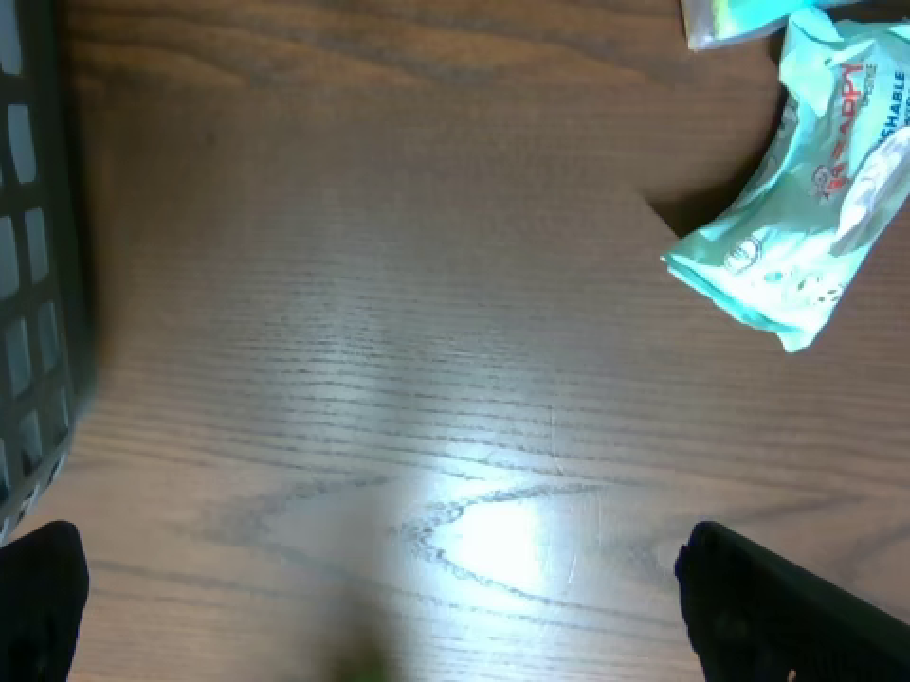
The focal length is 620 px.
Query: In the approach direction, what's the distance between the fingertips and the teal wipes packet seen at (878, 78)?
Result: around 14.4 centimeters
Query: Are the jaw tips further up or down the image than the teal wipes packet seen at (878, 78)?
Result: down
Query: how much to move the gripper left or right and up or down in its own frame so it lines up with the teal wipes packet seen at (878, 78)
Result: right: 16.3 centimeters, then up: 6.2 centimeters
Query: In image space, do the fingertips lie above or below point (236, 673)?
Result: above
